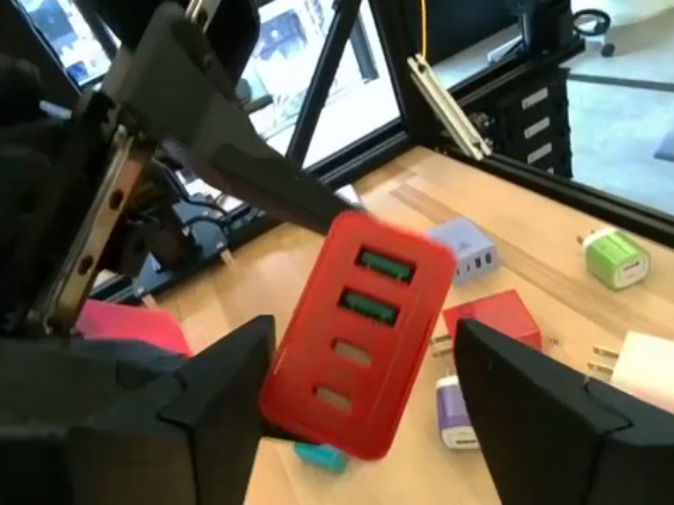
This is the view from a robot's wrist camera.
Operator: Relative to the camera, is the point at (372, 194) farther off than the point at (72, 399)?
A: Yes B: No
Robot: A
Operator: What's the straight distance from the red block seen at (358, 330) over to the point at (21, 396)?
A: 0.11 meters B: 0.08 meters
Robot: B
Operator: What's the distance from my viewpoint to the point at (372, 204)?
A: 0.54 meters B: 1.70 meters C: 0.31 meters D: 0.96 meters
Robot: A
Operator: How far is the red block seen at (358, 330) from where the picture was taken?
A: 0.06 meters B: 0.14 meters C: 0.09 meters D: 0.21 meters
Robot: C
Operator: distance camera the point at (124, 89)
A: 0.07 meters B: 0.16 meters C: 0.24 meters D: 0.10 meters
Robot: D
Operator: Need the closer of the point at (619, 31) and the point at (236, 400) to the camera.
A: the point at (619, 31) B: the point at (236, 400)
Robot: B
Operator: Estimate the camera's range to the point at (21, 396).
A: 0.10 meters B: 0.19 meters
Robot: A
